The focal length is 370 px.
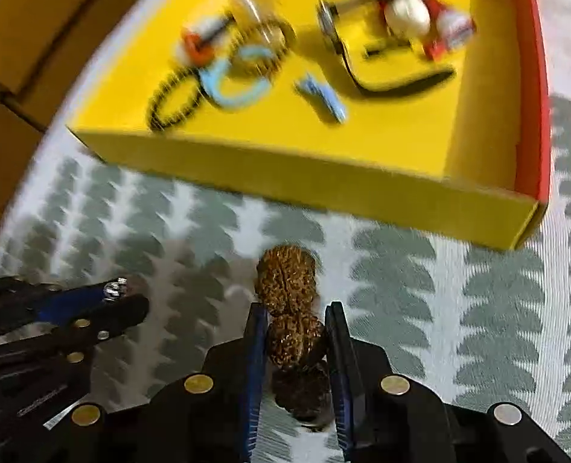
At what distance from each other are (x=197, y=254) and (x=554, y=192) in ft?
0.769

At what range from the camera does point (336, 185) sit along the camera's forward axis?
0.611 ft

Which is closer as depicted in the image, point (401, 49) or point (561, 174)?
point (561, 174)

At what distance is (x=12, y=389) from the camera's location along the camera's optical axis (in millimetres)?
109

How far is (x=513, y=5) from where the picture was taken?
0.787ft

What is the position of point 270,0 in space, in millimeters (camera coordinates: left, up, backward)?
(15, 212, -296)

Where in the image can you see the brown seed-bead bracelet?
(293, 338)

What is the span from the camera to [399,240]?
19.7cm

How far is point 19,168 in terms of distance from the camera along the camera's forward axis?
0.957m

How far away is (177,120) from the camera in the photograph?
28.5 cm

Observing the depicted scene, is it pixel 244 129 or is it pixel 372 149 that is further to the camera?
pixel 244 129

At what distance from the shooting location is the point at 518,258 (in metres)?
0.172

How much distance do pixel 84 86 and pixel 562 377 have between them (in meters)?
0.534

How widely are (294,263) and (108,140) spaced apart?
0.194 meters

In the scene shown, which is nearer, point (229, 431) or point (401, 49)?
point (229, 431)

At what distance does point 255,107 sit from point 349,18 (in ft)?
0.383

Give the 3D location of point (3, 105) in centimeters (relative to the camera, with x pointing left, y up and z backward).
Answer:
(82.6, 36.0, -81.6)

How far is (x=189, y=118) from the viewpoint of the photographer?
0.287 m
